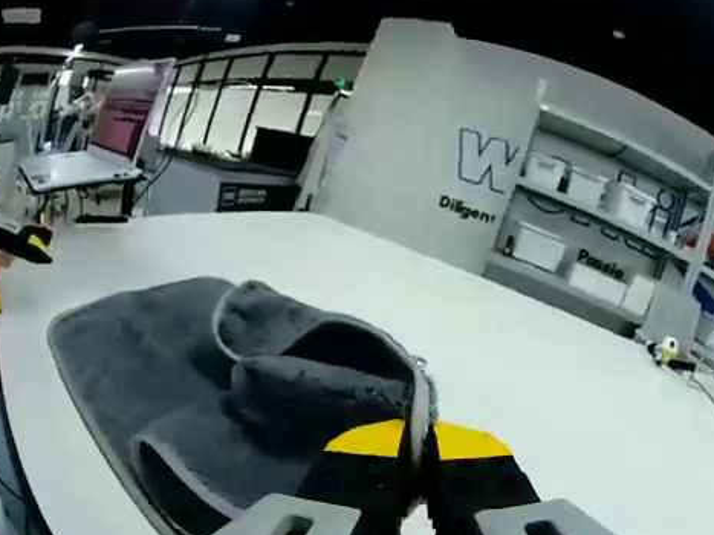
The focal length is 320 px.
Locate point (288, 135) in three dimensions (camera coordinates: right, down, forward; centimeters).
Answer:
(-88.1, -159.5, 366.8)

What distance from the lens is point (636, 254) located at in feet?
6.49

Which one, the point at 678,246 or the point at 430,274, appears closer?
the point at 430,274

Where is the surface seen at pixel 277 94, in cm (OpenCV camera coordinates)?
(-122.9, -246.7, 409.7)

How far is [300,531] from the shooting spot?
0.05 metres

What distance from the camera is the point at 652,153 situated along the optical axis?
141.1 centimetres

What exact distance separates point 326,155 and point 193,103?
4111mm

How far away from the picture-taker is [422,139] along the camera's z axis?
106.88 inches

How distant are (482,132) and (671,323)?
7.088ft

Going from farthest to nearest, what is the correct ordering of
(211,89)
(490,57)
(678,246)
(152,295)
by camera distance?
1. (211,89)
2. (490,57)
3. (678,246)
4. (152,295)

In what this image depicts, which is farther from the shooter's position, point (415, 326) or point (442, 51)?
point (442, 51)

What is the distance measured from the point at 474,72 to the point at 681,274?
2.62 m

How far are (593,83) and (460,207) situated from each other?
5.781 feet

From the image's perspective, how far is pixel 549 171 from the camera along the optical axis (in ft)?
6.27

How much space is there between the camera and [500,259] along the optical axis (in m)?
2.11

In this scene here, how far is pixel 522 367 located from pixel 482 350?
0.08 metres

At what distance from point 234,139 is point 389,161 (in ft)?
9.68

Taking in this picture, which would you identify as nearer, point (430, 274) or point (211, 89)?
point (430, 274)

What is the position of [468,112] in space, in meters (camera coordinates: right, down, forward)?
(0.944, -1.397, 2.523)

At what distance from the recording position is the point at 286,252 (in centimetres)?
76.2

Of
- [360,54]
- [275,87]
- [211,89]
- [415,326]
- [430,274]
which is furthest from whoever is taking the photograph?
[211,89]

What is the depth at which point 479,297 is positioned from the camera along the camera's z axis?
84.6cm

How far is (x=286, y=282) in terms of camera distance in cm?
60.2
